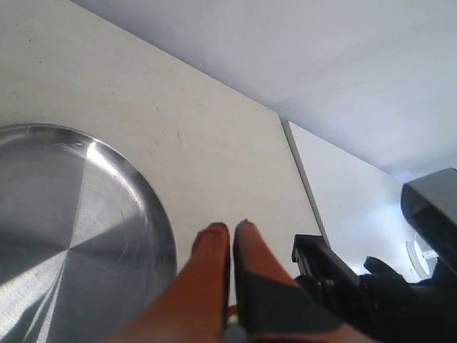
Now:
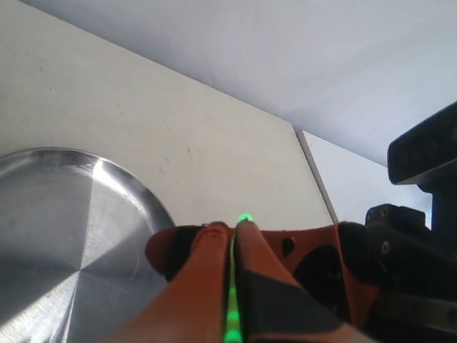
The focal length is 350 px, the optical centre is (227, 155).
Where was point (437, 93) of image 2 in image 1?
[419, 93]
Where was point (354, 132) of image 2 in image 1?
[338, 126]
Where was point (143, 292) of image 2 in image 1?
[131, 273]
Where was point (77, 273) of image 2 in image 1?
[65, 251]
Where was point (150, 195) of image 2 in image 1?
[141, 179]
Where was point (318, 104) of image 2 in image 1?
[305, 97]
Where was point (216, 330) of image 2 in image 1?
on the gripper
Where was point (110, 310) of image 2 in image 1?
[98, 290]
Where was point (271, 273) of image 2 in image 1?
on the gripper
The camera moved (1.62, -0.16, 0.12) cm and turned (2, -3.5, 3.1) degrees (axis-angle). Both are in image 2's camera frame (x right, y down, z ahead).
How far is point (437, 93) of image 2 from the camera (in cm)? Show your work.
Match in image 1: (419, 93)
Lens distortion: small
Corrected for the turn = (419, 93) rotated by (-2, 3.5, -3.1) degrees = (443, 92)
Shift in x = 443 - 437 = 6 px, too small to triangulate
Estimated depth ≈ 80.9 cm
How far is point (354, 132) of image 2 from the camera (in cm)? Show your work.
Match in image 1: (338, 126)
Lens distortion: small
Corrected for the turn = (338, 126) rotated by (-2, 3.5, -3.1) degrees = (360, 131)
Shift in x = 360 - 354 = 6 px, too small to triangulate
Estimated depth ≈ 88.5 cm
